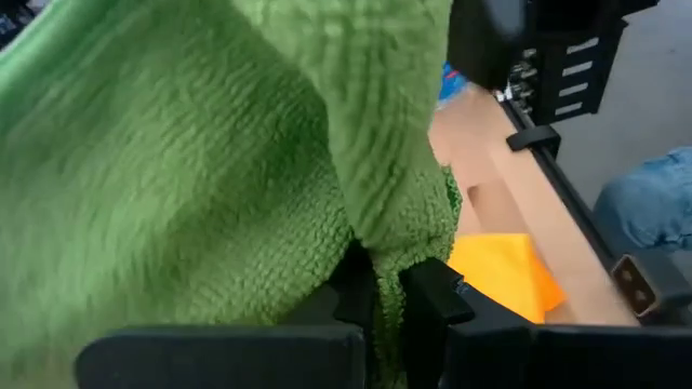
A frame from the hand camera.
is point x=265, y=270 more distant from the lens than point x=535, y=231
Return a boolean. False
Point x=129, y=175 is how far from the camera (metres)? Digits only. 0.087
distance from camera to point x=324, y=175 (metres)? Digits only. 0.090
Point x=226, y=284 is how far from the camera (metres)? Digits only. 0.090
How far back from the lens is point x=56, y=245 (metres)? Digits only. 0.090
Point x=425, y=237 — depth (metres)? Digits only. 0.089
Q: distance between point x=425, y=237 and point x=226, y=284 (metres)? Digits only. 0.052
